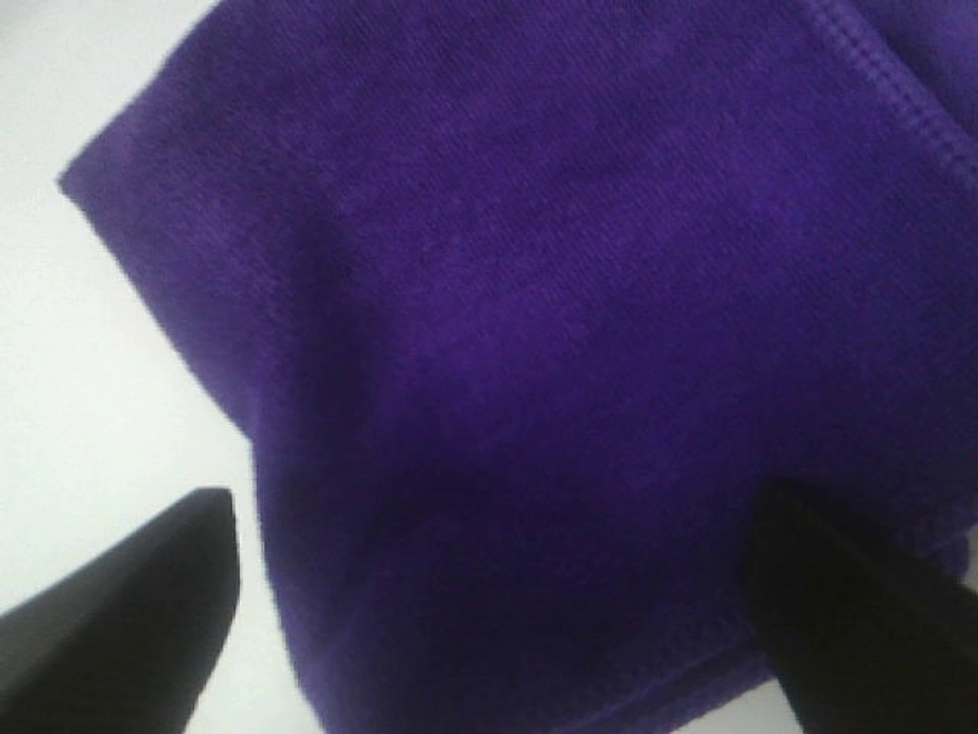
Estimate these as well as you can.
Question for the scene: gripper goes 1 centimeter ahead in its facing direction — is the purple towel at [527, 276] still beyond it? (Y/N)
Y

